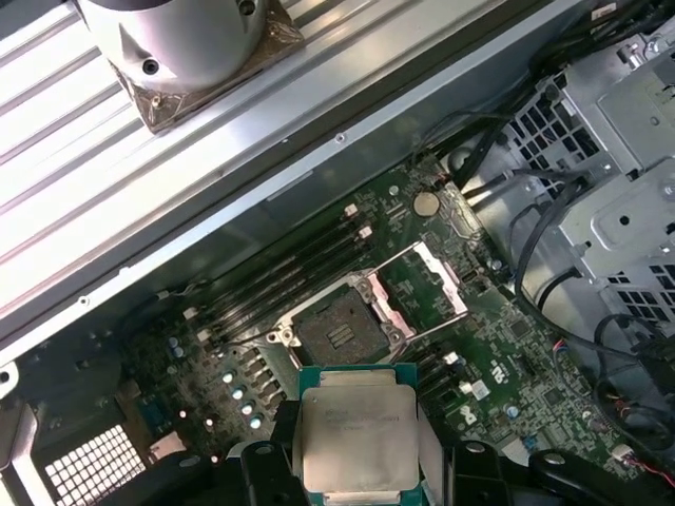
Quick one: depth of the cpu at column 353, row 436? Report lengths in cm. A rough figure will do.
Around 15 cm.
Determine whether the raised cover at column 422, row 283 is positioned farther from the camera than the spot at column 620, row 217.
Yes
Please report the distance between the lens and the spot at column 170, row 236. Report lengths in cm. A rough figure will do.
About 19 cm.
With the spot at column 555, row 78 as zero, what's the depth of the spot at column 201, row 357? Report lengths in cm. A rough figure will do.
The gap is 7 cm.
